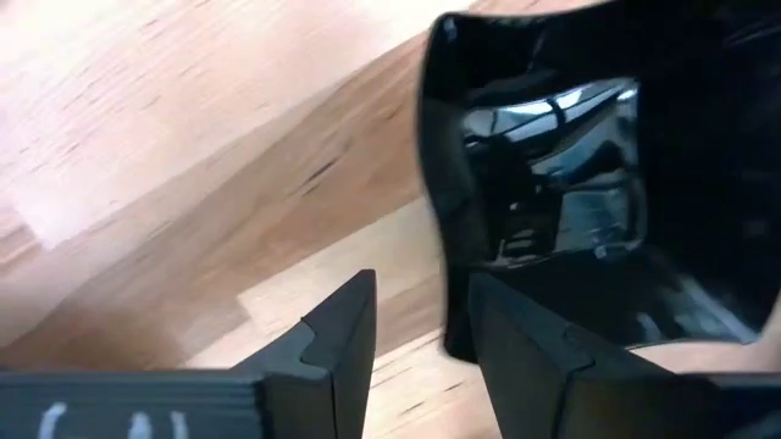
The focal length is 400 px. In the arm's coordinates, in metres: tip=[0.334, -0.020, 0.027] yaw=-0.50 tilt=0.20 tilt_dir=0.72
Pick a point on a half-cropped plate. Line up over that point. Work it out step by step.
Half-cropped plate: at (550, 220)
Spot straight below the gripper: (418, 267)
Offset right in the picture: about 0.043 m
Offset up in the picture: about 0.017 m
Picture right, in the arm's axes = (cos(yaw), sin(yaw)) = (cos(-0.50), sin(-0.50)) = (0.878, -0.479)
Picture up, in the arm's axes = (-sin(yaw), cos(yaw)) = (0.479, 0.878)
Move = offset right * picture right + offset up * picture up = 0.043 * (0.878, -0.479) + 0.017 * (0.479, 0.878) = (0.046, -0.006) m
New position = tip + move = (0.334, -0.020) + (0.046, -0.006) = (0.380, -0.026) m
Length of the move = sqrt(0.046^2 + (-0.006)^2) = 0.046 m
Lined up before the move (within 0.02 m)? 0.046 >= 0.02, so no
